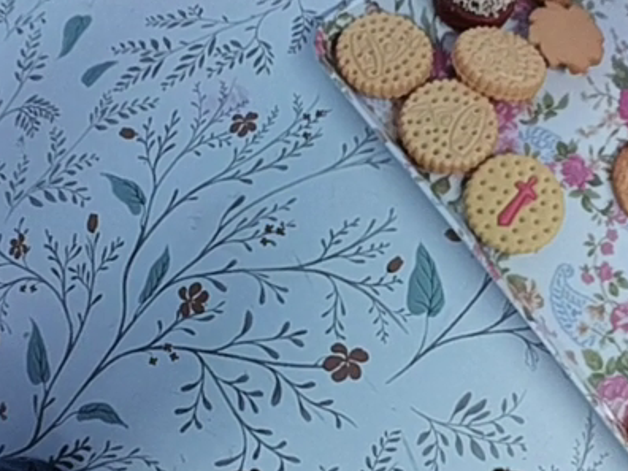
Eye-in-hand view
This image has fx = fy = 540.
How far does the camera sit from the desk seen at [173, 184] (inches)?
10.4

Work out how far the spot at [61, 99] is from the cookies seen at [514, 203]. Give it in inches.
9.9

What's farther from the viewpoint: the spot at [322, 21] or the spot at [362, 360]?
spot at [322, 21]

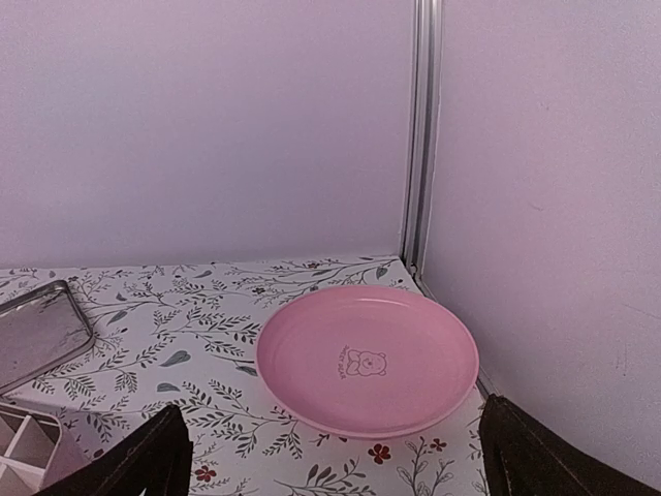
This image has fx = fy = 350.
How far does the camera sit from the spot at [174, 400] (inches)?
10.4

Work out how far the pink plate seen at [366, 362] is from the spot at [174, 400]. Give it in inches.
6.9

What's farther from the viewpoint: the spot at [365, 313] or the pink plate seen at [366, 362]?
spot at [365, 313]

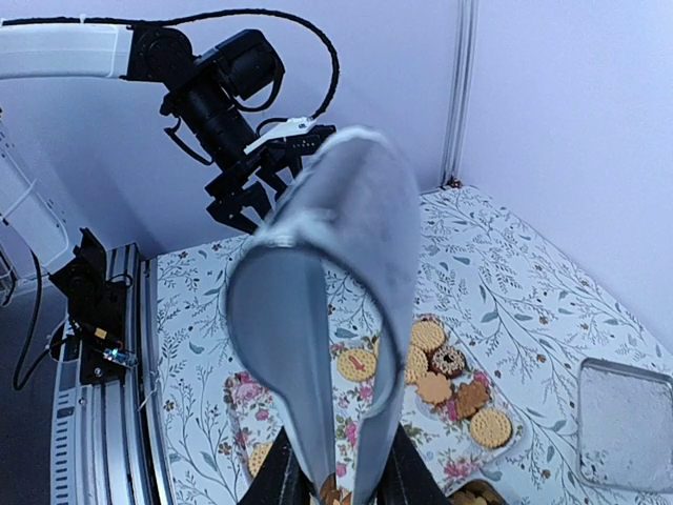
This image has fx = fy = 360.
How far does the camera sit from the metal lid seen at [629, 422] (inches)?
12.4

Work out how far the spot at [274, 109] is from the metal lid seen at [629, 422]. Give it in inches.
28.9

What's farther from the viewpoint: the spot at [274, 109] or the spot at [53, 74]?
spot at [274, 109]

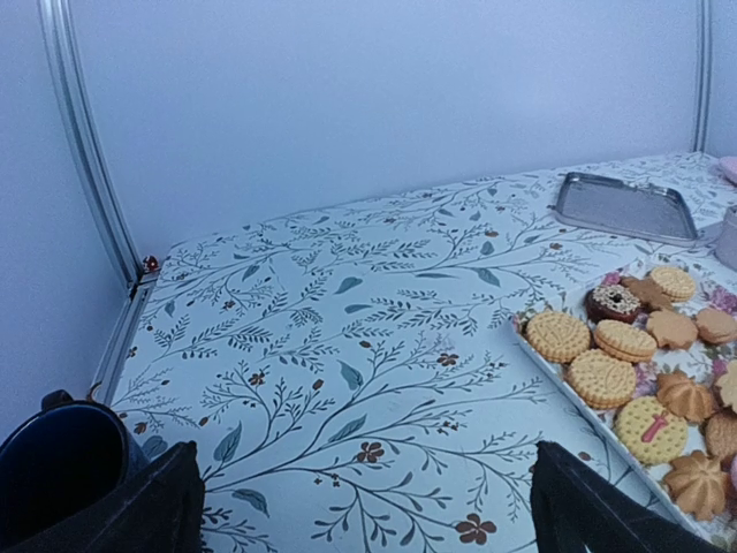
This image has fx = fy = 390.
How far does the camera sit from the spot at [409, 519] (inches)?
6.8

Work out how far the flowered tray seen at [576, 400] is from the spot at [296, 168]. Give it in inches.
17.3

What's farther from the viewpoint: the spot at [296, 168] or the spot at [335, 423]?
spot at [296, 168]

